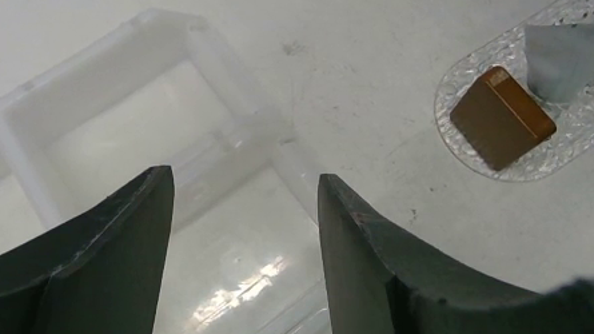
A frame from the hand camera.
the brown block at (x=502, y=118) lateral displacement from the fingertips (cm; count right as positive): +17
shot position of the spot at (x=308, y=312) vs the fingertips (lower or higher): lower
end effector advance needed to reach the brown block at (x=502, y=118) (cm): 15
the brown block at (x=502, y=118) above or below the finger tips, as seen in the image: above
